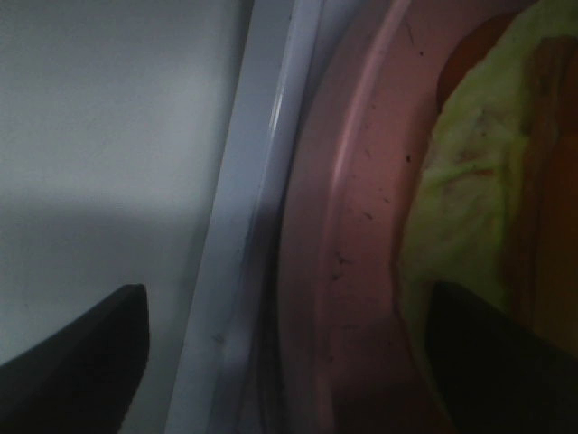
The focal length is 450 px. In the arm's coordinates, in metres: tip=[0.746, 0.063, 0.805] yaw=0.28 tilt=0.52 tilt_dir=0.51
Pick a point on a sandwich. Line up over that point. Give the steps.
Sandwich: at (474, 182)
Spot straight below the gripper: (287, 316)
Gap right in the picture: about 0.043 m
Gap up in the picture: about 0.037 m
Picture right, in the arm's axes = (cos(yaw), sin(yaw)) = (cos(0.28), sin(0.28)) = (0.961, 0.276)
Picture up, in the arm's axes = (-sin(yaw), cos(yaw)) = (-0.276, 0.961)
Move = gap right * picture right + gap up * picture up = 0.043 * (0.961, 0.276) + 0.037 * (-0.276, 0.961) = (0.031, 0.047) m
New position = tip + move = (0.746, 0.063) + (0.031, 0.047) = (0.777, 0.110) m
Length of the move = sqrt(0.031^2 + 0.047^2) = 0.056 m
Lined up before the move (within 0.02 m)? 0.056 >= 0.02, so no
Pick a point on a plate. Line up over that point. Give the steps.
Plate: at (349, 235)
Spot straight below the gripper: (287, 316)
Gap right in the picture: about 0.012 m
Gap up in the picture: about 0.024 m
Picture right, in the arm's axes = (cos(yaw), sin(yaw)) = (cos(0.28), sin(0.28)) = (0.961, 0.276)
Picture up, in the arm's axes = (-sin(yaw), cos(yaw)) = (-0.276, 0.961)
Move = gap right * picture right + gap up * picture up = 0.012 * (0.961, 0.276) + 0.024 * (-0.276, 0.961) = (0.005, 0.026) m
New position = tip + move = (0.746, 0.063) + (0.005, 0.026) = (0.751, 0.089) m
Length of the move = sqrt(0.005^2 + 0.026^2) = 0.026 m
Lined up before the move (within 0.02 m)? 0.026 >= 0.02, so no
